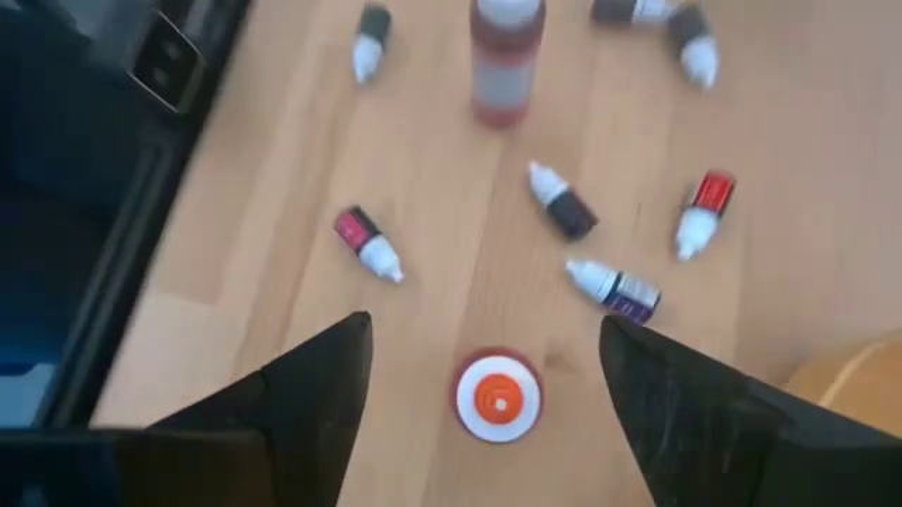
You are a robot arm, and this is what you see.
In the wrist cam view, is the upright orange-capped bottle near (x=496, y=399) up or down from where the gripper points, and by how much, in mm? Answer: Down 98 millimetres
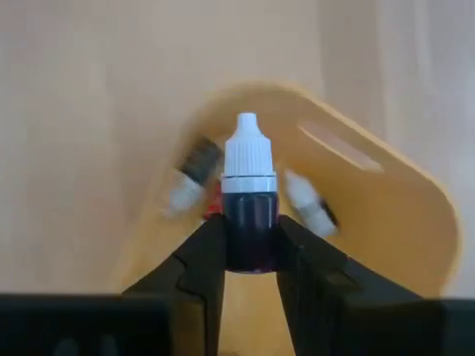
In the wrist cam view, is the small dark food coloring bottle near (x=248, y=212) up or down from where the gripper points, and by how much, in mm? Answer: Up 12 millimetres
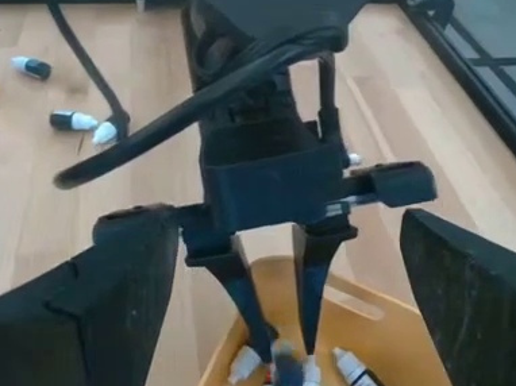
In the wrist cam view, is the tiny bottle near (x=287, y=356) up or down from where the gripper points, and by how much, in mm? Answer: Down 188 millimetres
